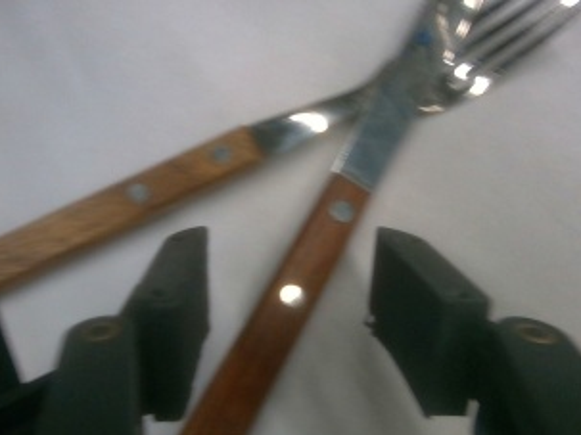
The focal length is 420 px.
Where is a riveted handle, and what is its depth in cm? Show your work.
Position in the image: (2, 263)
Opposite edges: (98, 192), (118, 235)
Apparent size = √((118 - 98)² + (235 - 192)²) = 47 px
Real size ≈ 1.4 cm
Distance from the camera = focal length · real size / apparent size = 420 · 1.4 / 47 = 12.5 cm
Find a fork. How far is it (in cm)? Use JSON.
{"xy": [451, 64], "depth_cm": 13.1}
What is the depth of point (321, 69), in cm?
13.8
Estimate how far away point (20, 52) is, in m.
0.153
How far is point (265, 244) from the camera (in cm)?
12.7
